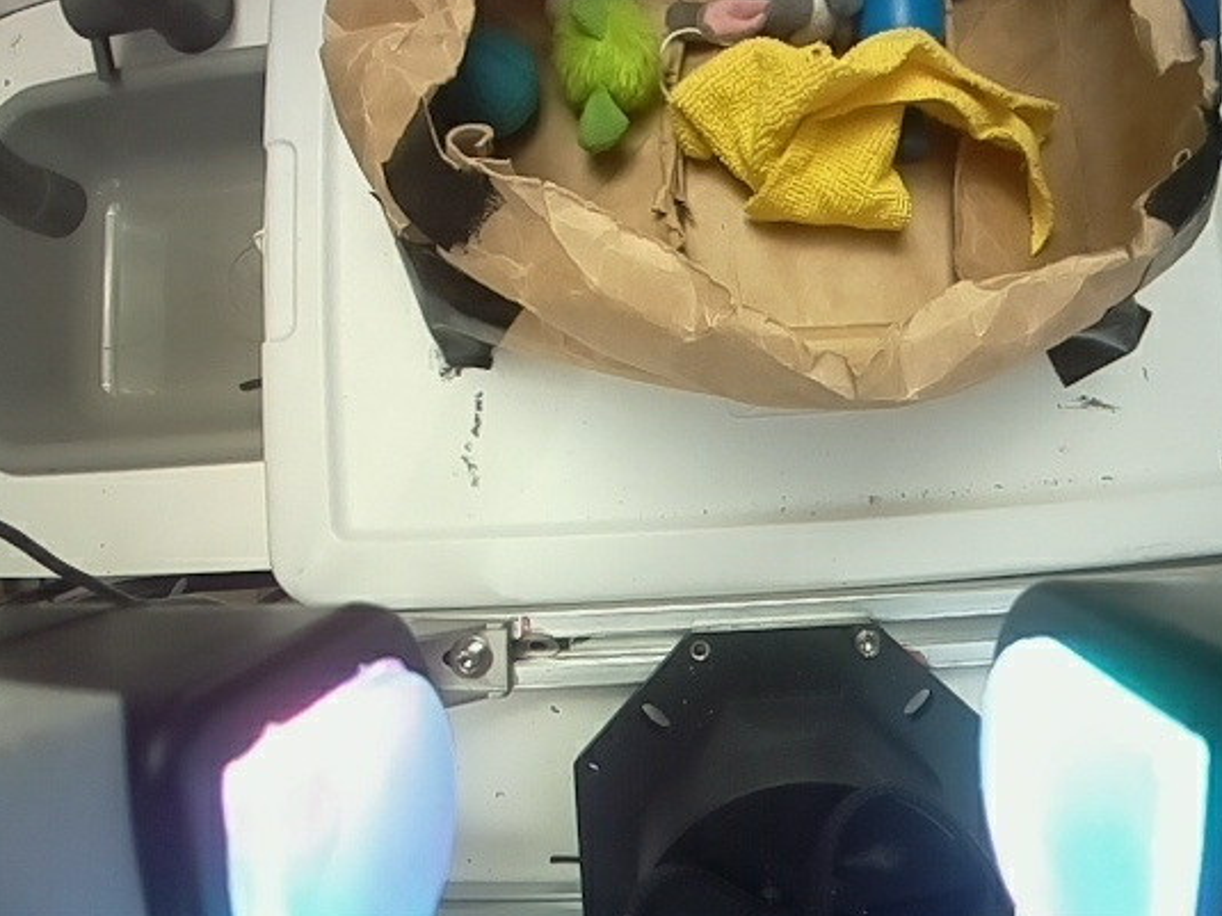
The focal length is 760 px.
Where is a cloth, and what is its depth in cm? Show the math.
Location: (848, 124)
Opposite edges: (853, 226), (875, 36)
Span in pixels = √((875 - 853)² + (226 - 36)²) = 191 px
True span ≈ 6.2 cm
Depth = focal length × true span / span in pixels = 760 × 6.2 / 191 = 24.7 cm
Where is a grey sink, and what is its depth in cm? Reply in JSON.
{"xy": [129, 261], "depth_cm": 37.7}
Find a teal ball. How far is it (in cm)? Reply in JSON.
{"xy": [494, 81], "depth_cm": 26.3}
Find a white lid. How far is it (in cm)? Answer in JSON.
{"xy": [791, 478], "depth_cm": 28.1}
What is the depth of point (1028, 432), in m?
0.279
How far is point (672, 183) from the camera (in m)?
0.279
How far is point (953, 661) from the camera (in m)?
0.268
